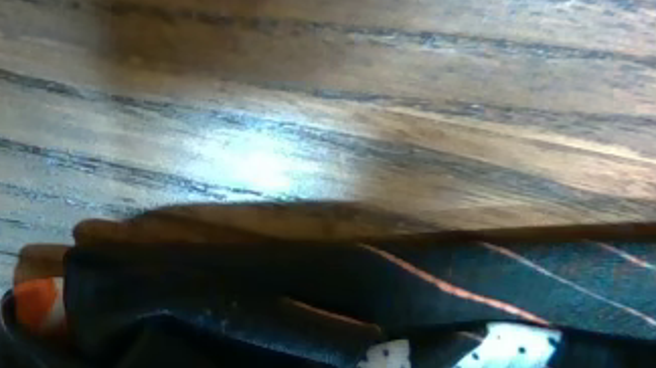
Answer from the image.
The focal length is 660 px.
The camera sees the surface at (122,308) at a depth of 0.08 m.
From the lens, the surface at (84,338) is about 0.08 m away.
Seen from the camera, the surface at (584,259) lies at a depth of 0.09 m.
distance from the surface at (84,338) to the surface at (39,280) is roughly 0.01 m
